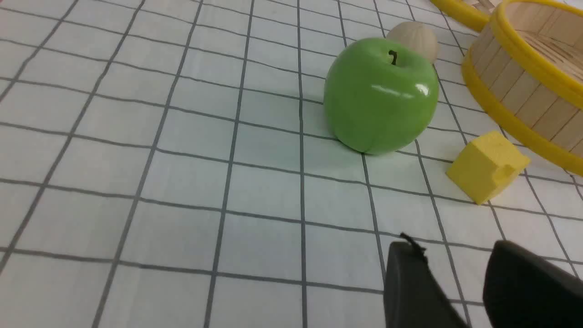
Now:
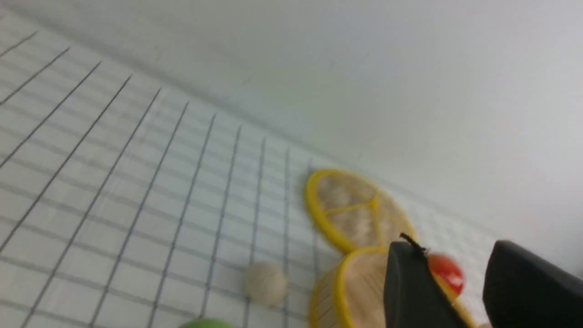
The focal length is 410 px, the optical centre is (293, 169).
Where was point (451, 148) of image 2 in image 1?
out of view
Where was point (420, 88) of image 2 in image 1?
out of view
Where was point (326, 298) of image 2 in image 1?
[490, 44]
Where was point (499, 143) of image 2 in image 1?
out of view
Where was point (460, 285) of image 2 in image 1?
out of view
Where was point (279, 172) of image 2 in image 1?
out of view
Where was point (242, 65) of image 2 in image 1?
out of view
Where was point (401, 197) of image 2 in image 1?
out of view
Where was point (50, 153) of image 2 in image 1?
out of view
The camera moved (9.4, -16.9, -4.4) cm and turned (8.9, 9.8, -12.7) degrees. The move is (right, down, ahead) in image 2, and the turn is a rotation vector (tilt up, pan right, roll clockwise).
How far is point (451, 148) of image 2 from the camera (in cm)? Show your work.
In image 1: out of view, so can't triangulate
Depth by eye ≈ 82.9 cm
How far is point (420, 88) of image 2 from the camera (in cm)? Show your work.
In image 1: out of view, so can't triangulate
Depth by eye ≈ 74.5 cm
